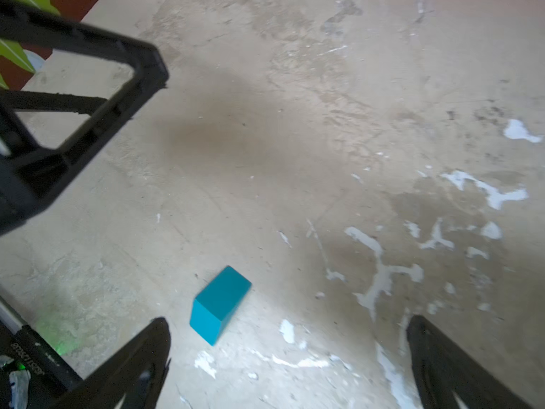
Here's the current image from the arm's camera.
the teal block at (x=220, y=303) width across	0.032 metres
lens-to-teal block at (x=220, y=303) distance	0.196 metres
